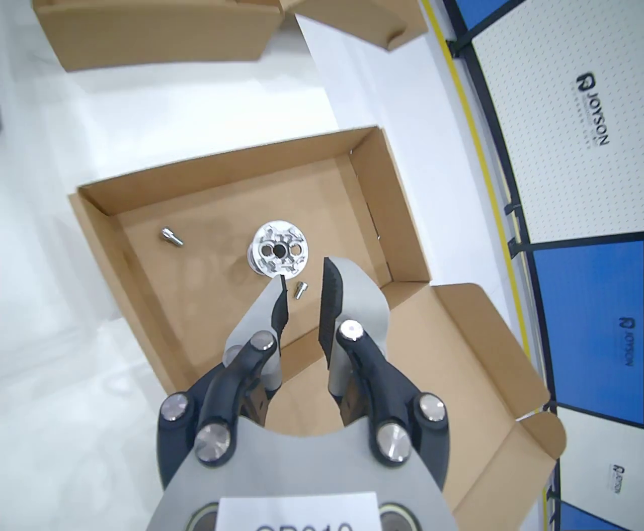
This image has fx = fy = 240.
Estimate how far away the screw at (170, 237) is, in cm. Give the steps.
Actual span ≈ 2.4 cm
Edge pixels: (161, 229), (180, 246)
Apparent span = √((180 − 161)² + (246 − 229)²) = 25 px
Depth = focal length × actual span / apparent span = 240 × 2.4 / 25 = 23.0 cm
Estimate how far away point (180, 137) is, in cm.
24.7
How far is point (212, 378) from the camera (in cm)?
7.9
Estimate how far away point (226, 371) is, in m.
0.07
